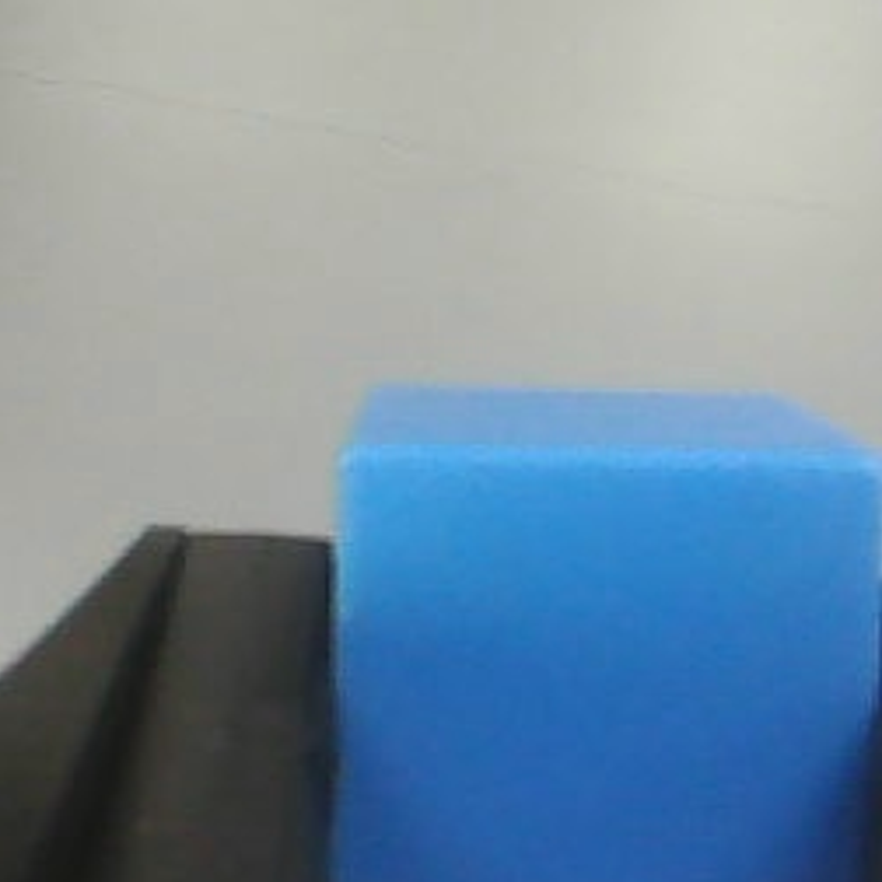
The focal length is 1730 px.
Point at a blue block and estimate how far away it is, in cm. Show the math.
Position in the image: (610, 600)
Edges: (341, 691), (876, 691)
Span in the image = 876 - 341 = 535 px
Real span ≈ 3.8 cm
Distance from the camera = focal length * real span / span in the image = 1730 * 3.8 / 535 = 12.3 cm
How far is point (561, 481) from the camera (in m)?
0.110
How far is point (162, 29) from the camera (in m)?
1.897
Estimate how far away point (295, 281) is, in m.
1.605
